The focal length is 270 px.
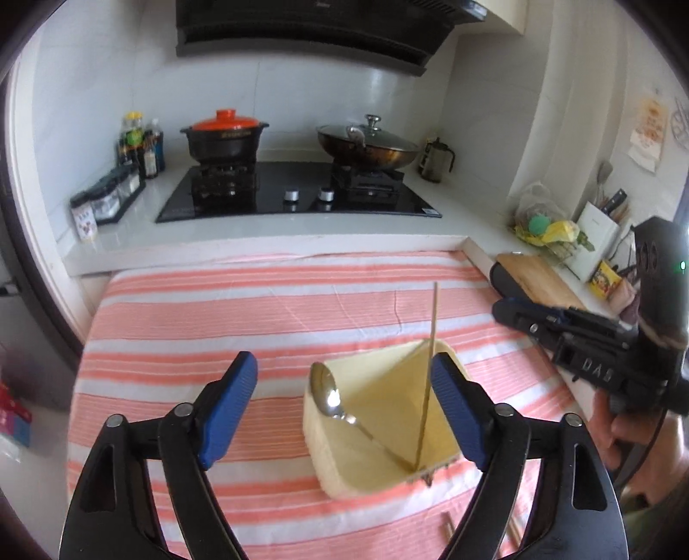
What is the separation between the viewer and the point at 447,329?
1.505ft

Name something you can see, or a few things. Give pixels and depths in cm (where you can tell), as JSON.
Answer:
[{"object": "lidded wok", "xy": [366, 144]}, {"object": "striped cloth", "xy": [240, 302], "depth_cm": 43.2}, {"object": "wooden chopstick", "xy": [431, 345], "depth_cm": 26.7}, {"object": "cream-coloured container", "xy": [339, 468]}, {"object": "metal spoon", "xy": [329, 396], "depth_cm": 21.4}, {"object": "stove", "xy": [296, 194], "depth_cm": 60.5}]

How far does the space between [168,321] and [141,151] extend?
0.673m

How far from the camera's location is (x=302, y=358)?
37.3cm

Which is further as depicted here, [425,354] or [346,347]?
[346,347]

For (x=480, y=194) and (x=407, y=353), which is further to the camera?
(x=480, y=194)

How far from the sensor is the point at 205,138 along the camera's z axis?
525 millimetres

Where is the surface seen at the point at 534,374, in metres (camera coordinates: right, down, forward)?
(0.377, 0.175, 0.399)

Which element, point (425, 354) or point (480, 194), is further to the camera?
point (480, 194)

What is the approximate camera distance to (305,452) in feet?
0.886

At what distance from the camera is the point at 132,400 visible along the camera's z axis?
25.4 cm

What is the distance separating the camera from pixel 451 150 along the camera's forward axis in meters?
0.925

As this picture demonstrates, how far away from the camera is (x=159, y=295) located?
1.319ft

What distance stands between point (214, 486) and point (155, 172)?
0.919 m

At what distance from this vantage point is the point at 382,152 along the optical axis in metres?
0.626

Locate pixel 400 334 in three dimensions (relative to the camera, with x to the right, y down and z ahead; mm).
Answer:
(98, 84, 435)

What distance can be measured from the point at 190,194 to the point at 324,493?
71.5 cm

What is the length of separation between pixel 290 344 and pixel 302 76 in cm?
90.7
